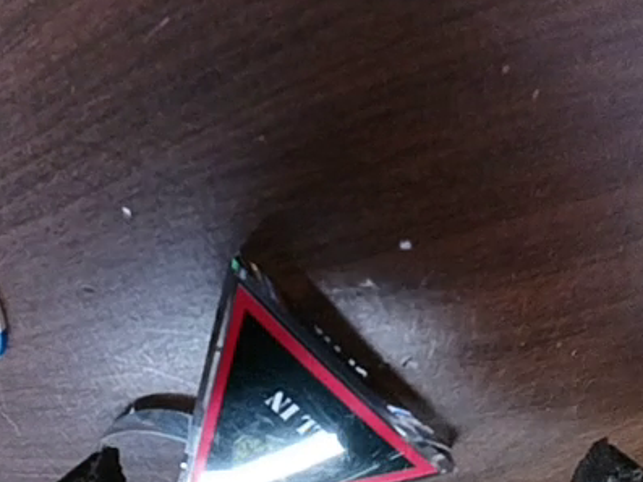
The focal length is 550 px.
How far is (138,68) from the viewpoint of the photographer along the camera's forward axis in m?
0.107

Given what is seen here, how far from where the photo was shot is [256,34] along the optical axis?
0.100 meters

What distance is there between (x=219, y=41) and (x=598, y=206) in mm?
81

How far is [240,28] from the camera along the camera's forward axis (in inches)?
3.93

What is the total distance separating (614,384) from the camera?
4.36 inches

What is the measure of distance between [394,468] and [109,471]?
0.060 meters

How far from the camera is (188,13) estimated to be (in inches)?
3.96

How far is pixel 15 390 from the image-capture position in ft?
0.493

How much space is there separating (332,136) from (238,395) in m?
0.056

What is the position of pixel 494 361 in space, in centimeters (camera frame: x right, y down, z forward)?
(3.7, 2.7, 11.4)

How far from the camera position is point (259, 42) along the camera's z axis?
10.0cm

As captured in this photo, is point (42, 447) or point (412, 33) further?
point (42, 447)

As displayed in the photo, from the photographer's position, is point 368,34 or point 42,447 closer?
point 368,34

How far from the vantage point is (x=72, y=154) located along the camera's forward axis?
117 millimetres

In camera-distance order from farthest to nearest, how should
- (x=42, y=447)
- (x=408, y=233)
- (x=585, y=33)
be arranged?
(x=42, y=447)
(x=408, y=233)
(x=585, y=33)

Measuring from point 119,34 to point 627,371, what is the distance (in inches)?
5.27

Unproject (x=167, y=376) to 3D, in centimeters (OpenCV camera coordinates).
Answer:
(-3.9, 3.4, 13.3)

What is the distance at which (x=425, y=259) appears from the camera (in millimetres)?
109

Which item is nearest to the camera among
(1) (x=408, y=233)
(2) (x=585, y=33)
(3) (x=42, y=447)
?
(2) (x=585, y=33)

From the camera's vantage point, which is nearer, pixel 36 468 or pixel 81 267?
pixel 81 267

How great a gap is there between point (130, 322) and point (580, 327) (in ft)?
0.342

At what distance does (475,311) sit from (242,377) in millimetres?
50

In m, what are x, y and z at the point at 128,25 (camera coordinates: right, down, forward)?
(-0.041, -0.044, 0.104)
